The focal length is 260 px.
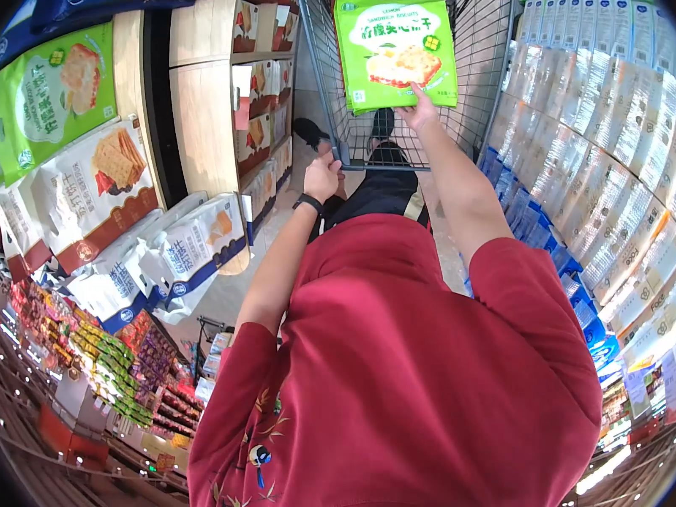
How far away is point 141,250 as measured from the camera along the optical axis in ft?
1.710

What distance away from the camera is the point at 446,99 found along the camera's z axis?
0.534 meters

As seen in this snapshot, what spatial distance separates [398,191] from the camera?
1.763 feet

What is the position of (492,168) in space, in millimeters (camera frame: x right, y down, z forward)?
(697, -384, 984)

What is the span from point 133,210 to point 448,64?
890 millimetres

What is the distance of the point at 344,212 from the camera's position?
0.565 meters

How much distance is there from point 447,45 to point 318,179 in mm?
493

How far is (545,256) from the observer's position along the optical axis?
24.4cm

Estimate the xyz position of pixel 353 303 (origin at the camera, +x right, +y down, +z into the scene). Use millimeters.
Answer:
(20, 65, 335)

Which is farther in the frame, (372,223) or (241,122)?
(241,122)

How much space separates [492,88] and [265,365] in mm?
1358

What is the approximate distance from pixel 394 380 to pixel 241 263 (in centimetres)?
81.3

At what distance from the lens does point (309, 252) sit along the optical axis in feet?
1.736

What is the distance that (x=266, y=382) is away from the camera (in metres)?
0.290

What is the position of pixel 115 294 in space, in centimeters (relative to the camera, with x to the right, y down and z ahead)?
(-57.2, 10.6, 48.2)

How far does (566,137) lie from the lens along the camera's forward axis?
491mm

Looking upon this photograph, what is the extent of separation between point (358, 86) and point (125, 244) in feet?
2.316

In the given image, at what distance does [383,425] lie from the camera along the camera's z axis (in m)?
0.189

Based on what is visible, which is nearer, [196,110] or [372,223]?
[372,223]

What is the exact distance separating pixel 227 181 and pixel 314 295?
0.505 m

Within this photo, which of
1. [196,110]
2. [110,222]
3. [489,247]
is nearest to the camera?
[489,247]

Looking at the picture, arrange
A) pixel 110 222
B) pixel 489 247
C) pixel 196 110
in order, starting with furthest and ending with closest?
pixel 196 110 > pixel 110 222 > pixel 489 247
